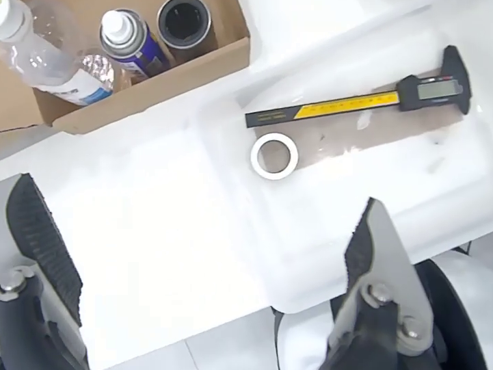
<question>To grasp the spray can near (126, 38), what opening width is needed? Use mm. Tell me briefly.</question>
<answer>To grasp the spray can near (126, 38), the gripper must open about 40 mm.</answer>
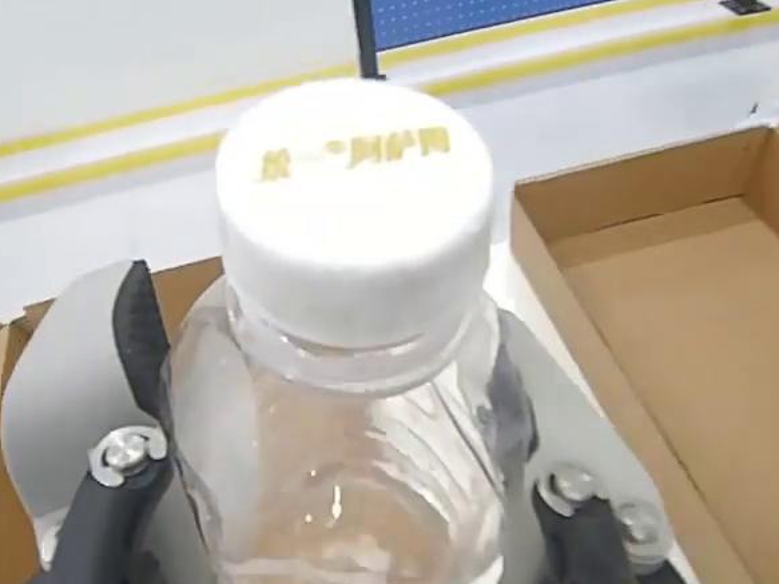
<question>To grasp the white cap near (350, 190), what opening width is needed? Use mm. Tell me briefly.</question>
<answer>To grasp the white cap near (350, 190), the gripper must open about 34 mm.</answer>
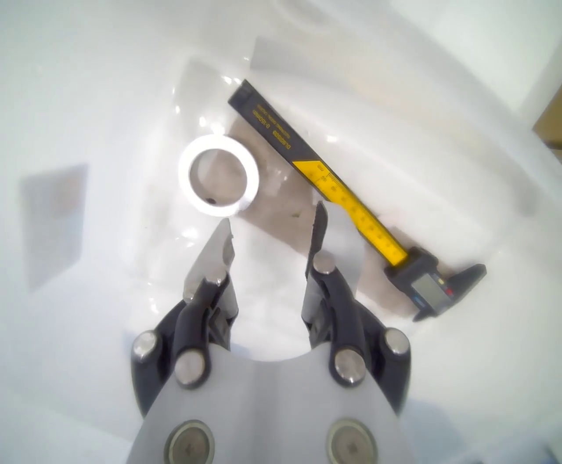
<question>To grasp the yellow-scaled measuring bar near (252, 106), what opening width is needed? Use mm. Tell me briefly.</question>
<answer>To grasp the yellow-scaled measuring bar near (252, 106), the gripper must open about 15 mm.</answer>
